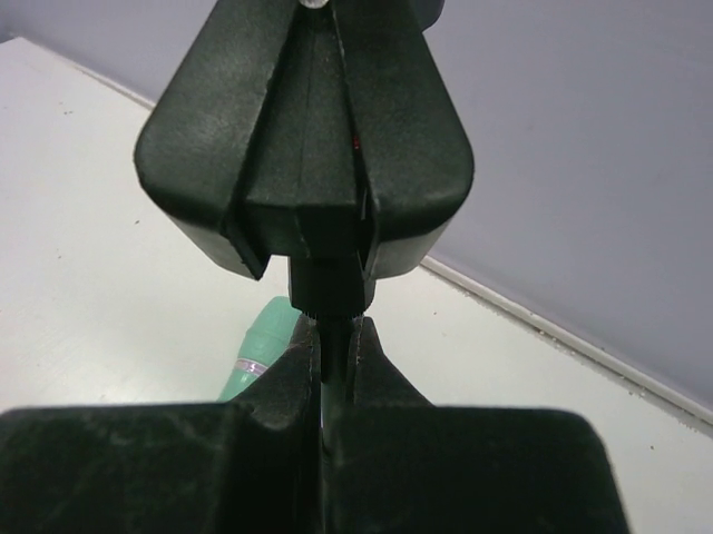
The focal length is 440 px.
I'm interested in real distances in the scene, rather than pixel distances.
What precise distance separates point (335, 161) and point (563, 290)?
0.36 m

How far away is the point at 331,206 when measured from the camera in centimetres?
7.2

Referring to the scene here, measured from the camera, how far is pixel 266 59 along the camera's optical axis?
7.7 centimetres

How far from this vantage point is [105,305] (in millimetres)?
387

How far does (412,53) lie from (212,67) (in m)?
0.04

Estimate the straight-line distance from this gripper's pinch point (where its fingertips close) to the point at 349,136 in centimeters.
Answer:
8.5

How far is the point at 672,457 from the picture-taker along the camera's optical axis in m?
0.34

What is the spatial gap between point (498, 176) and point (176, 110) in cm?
31.5

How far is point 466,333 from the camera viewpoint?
0.39 metres

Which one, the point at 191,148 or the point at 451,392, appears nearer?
the point at 191,148

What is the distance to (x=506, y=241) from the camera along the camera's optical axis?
387mm

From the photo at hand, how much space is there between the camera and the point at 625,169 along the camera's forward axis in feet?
0.95

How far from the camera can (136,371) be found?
35.3 centimetres

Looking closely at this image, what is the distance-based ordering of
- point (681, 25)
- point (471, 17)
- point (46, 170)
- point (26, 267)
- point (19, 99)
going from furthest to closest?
point (19, 99) > point (46, 170) > point (26, 267) > point (471, 17) > point (681, 25)

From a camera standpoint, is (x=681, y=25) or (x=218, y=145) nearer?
(x=218, y=145)

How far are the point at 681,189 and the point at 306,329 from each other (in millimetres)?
275

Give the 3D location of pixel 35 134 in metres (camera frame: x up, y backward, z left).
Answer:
(0.164, -0.522, 0.392)

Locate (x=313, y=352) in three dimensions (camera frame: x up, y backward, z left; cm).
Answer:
(-2.0, -10.8, 1.1)

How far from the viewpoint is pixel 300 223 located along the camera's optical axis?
7.4 cm

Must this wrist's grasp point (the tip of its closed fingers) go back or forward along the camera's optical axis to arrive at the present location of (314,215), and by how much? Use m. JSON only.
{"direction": "back", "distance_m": 0.076}

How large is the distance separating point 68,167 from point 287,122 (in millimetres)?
530

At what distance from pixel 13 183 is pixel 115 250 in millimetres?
164

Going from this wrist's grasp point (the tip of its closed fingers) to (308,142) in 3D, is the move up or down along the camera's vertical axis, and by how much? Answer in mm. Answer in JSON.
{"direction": "up", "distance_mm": 41}

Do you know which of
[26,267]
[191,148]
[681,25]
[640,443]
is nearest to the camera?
[191,148]

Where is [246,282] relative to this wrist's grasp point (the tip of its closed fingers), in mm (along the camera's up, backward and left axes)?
(8, -263, 100)

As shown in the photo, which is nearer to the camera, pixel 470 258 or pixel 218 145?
pixel 218 145

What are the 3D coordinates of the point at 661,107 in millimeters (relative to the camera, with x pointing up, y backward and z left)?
(95, -254, -177)
